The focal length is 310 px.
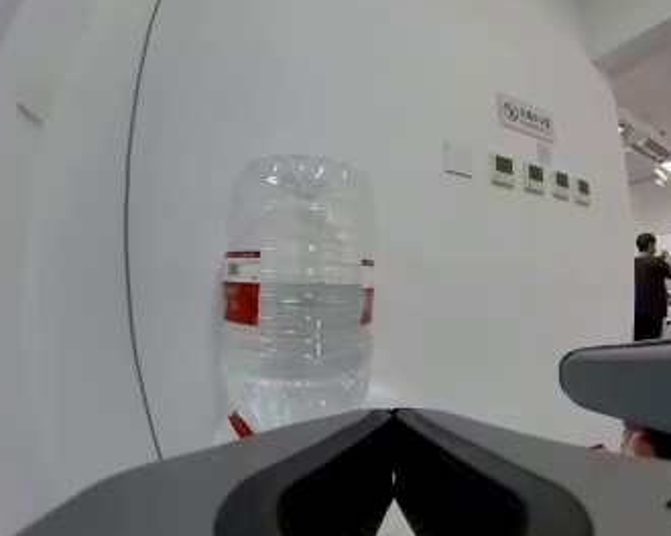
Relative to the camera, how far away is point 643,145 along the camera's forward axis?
272.7 cm

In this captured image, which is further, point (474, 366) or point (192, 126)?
point (474, 366)

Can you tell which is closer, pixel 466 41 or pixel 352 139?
pixel 352 139

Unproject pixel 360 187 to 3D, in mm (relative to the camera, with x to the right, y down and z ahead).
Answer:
(40, -133, 495)

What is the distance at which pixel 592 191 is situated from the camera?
92.3 cm

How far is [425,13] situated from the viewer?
2.540 feet

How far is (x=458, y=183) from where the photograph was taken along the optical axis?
780 millimetres

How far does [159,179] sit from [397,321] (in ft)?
2.058

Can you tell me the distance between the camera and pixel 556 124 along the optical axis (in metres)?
0.887

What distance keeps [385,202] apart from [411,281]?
208 mm

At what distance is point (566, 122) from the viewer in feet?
2.959

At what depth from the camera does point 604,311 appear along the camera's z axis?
92.0cm

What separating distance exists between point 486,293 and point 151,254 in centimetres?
83.1

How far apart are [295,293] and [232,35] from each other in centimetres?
68.1

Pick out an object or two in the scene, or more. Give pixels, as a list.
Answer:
- water bottle [299, 291]

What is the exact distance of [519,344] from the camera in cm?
81.5

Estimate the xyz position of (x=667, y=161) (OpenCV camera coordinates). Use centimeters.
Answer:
(508.7, -165.5, 291.1)

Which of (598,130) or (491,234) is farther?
(598,130)
